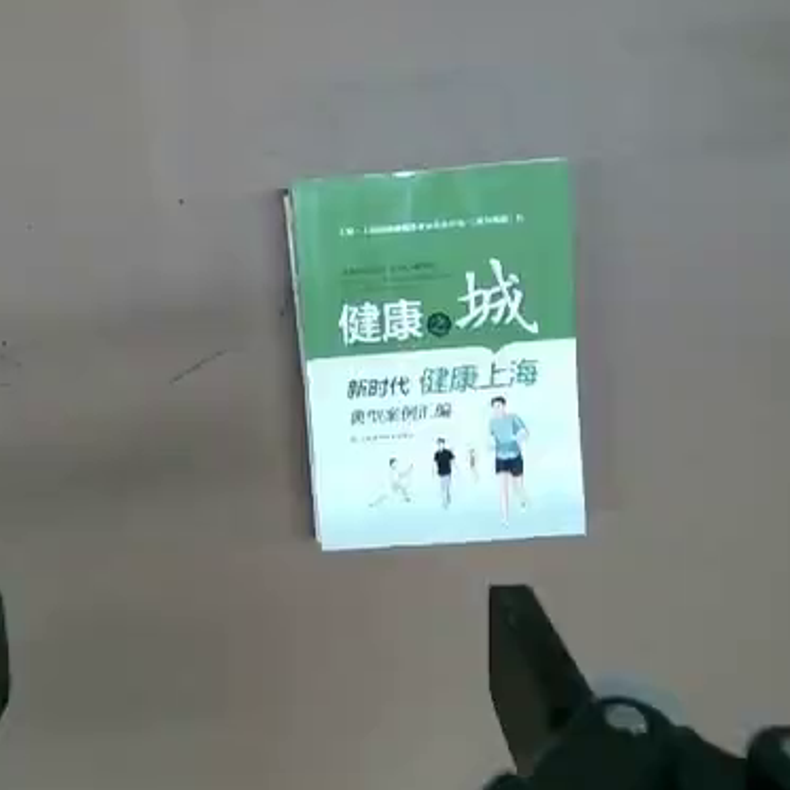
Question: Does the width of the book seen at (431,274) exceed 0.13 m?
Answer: Yep.

